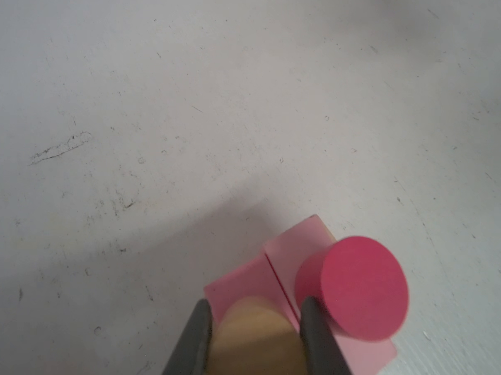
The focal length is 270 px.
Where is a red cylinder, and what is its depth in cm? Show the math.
Position in the image: (355, 278)
Edges: (335, 322), (381, 244)
Apparent span = sqrt((381 - 335)**2 + (322 - 244)**2) = 91 px
Real span ~ 2.9 cm
Depth = focal length * real span / apparent span = 270 * 2.9 / 91 = 8.6 cm
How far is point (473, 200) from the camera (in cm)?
21.1
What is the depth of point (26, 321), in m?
0.147
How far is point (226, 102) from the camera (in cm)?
22.1
